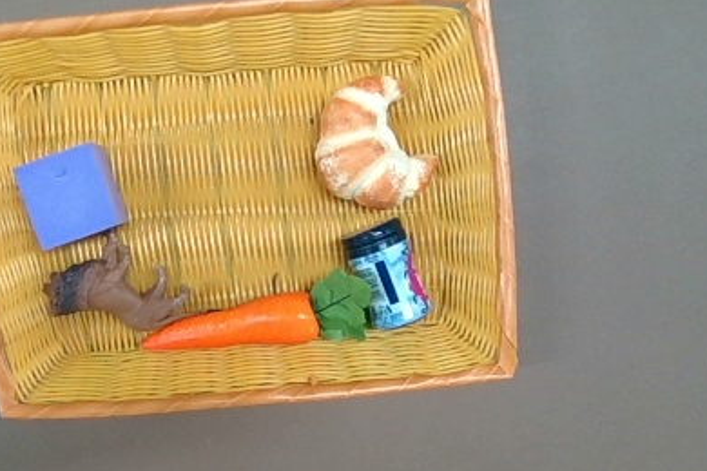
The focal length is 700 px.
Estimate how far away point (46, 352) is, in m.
0.56
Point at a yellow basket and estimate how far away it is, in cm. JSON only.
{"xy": [202, 96], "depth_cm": 54.9}
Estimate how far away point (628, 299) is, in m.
0.57
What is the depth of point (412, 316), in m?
0.53
